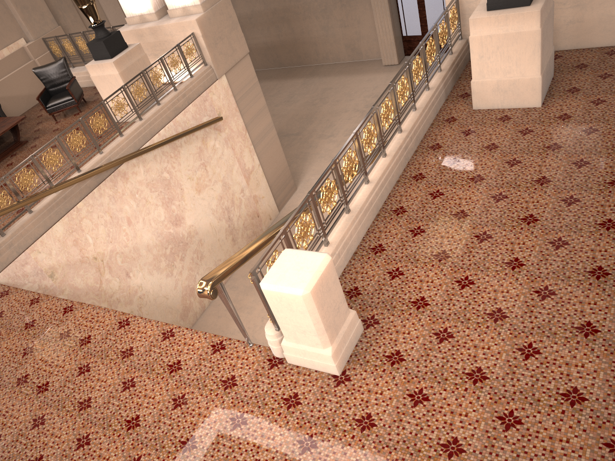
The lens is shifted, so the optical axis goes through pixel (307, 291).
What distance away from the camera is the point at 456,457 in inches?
122

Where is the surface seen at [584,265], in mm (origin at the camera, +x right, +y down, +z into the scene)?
(2005, -190, 3835)

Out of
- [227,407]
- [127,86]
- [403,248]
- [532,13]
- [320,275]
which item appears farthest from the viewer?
[127,86]

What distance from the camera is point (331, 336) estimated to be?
11.9 ft

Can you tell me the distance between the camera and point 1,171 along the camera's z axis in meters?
8.68

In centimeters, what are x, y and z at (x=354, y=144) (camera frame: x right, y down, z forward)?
(40, -127, 459)

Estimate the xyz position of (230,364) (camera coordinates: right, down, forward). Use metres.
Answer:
(-0.60, 0.57, 4.13)

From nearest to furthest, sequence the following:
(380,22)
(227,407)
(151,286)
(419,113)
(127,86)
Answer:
(227,407) → (419,113) → (127,86) → (151,286) → (380,22)

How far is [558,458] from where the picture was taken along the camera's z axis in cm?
292

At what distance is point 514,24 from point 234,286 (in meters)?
6.19

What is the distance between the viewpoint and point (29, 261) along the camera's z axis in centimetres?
652

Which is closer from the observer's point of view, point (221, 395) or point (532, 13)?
point (221, 395)

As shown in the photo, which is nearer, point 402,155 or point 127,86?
point 402,155

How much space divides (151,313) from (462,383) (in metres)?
6.02

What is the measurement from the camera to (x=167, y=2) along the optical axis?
863 centimetres

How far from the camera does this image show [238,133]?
952 centimetres

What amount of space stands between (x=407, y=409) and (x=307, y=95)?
42.7 ft

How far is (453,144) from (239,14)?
1340 centimetres

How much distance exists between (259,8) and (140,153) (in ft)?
34.8

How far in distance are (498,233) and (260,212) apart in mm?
6666

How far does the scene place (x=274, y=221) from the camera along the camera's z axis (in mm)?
10807

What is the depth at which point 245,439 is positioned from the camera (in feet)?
11.8

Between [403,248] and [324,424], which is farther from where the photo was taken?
[403,248]
